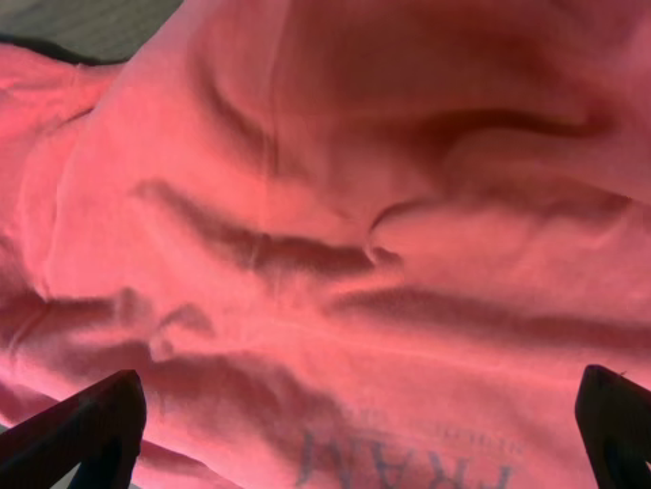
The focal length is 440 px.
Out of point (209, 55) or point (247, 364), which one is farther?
point (247, 364)

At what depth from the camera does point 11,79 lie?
0.205m

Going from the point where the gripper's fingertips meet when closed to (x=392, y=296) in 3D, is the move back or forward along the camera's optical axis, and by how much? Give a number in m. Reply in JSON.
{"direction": "forward", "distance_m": 0.091}

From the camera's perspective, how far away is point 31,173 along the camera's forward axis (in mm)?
212

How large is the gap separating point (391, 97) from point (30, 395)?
0.734ft

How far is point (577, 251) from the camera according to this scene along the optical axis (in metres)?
0.168

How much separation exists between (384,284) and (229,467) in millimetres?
117

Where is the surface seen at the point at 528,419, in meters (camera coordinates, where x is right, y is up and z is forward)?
(0.087, -0.075, 0.183)

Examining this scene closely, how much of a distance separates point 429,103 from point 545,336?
106 mm

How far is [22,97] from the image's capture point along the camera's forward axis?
206mm

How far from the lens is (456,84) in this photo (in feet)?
0.554

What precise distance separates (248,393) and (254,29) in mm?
157

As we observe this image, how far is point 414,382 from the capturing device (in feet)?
0.627

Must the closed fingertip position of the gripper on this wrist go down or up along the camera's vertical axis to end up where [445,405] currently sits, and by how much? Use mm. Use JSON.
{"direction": "down", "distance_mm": 36}

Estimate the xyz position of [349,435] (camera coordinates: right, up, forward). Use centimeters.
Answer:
(1.1, -8.8, 20.2)

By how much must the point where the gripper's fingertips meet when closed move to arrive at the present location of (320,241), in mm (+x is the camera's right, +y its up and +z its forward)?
(-8, 36, 94)

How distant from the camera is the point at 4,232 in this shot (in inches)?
8.66

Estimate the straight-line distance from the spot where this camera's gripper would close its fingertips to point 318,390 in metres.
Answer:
0.114

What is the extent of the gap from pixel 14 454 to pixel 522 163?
0.558ft

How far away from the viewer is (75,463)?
0.077m

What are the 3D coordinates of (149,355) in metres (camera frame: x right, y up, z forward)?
(-0.082, -0.052, 0.213)

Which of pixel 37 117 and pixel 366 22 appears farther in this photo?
pixel 37 117

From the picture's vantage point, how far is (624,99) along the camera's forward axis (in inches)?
6.32

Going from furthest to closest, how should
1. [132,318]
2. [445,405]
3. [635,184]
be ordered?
[132,318]
[445,405]
[635,184]

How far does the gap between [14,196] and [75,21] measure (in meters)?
0.086

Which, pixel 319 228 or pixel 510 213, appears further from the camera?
pixel 319 228

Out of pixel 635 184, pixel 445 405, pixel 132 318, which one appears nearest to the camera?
pixel 635 184
